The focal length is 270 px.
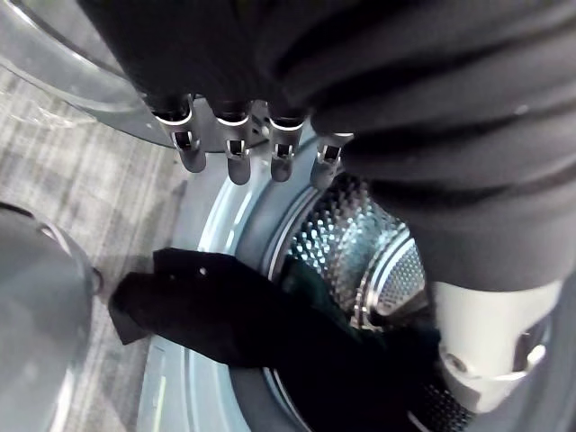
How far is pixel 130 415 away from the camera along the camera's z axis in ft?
1.428

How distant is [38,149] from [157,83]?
58.1cm

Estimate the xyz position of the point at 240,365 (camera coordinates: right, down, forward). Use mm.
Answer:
(-55, 143, 278)

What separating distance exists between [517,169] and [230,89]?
0.232 feet

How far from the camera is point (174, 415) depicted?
288mm

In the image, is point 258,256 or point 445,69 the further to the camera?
point 258,256

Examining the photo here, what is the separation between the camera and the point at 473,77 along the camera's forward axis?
44 mm

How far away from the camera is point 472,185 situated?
0.056 metres

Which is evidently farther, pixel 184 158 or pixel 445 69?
pixel 184 158

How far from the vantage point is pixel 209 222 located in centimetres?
34.3

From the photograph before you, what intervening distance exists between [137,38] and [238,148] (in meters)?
0.092

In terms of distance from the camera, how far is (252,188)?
358 millimetres

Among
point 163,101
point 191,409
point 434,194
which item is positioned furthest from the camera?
point 191,409

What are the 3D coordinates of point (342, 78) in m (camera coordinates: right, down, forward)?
(0.010, -0.031, 0.057)

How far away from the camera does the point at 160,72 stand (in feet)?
0.256

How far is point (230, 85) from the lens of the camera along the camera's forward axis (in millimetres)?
76

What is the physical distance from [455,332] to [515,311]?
0.088 feet

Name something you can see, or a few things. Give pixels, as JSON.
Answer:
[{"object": "garment", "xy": [224, 316]}]
